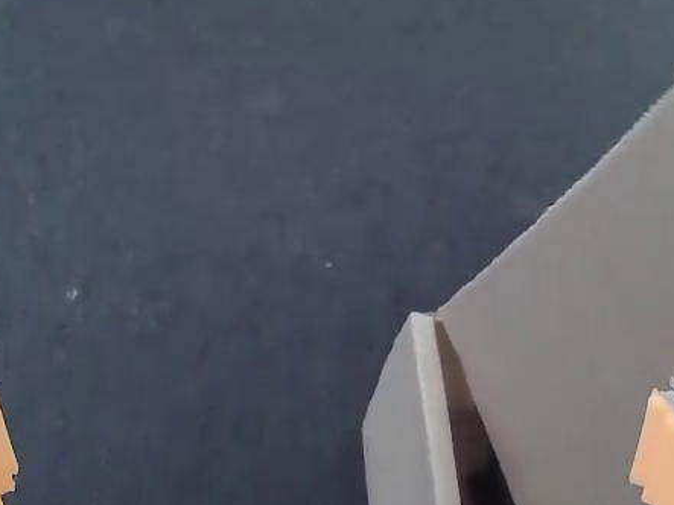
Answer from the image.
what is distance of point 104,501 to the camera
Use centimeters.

25.3

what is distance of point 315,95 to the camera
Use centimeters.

35.6

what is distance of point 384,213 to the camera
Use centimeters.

32.8

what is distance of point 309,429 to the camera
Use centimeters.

27.7

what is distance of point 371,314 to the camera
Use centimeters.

30.4

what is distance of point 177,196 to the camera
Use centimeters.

31.9

